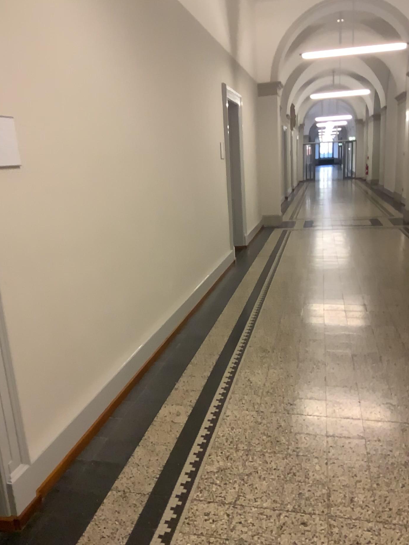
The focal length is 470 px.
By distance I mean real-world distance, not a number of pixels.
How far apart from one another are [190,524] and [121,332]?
1492 millimetres

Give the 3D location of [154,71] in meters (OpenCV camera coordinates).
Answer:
(-0.41, -1.67, 3.86)

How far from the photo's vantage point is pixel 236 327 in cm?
428

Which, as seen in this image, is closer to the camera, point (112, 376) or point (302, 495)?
point (302, 495)

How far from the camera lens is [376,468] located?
2.27 meters

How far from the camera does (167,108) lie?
4213mm

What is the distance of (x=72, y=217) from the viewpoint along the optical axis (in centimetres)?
257

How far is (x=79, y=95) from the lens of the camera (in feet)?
8.64

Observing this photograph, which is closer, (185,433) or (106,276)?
(185,433)

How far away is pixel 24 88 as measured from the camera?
7.04ft

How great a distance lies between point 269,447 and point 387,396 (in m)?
0.93

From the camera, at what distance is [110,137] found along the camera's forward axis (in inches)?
119

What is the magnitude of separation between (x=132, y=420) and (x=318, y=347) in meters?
1.67

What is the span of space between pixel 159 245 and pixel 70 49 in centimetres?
176

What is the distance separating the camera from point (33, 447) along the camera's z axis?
7.32ft

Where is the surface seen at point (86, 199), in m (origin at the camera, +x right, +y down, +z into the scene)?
(-0.69, -0.42, 2.72)

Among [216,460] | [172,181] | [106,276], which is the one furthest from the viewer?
[172,181]

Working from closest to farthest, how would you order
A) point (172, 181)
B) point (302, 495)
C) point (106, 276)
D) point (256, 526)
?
point (256, 526) → point (302, 495) → point (106, 276) → point (172, 181)

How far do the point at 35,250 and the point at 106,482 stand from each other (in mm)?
1174

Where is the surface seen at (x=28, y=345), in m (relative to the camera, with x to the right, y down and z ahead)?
(-0.81, 0.34, 2.17)

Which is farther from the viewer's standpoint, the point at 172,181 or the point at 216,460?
the point at 172,181

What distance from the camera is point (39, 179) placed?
2.26 m

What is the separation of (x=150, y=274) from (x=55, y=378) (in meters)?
1.48
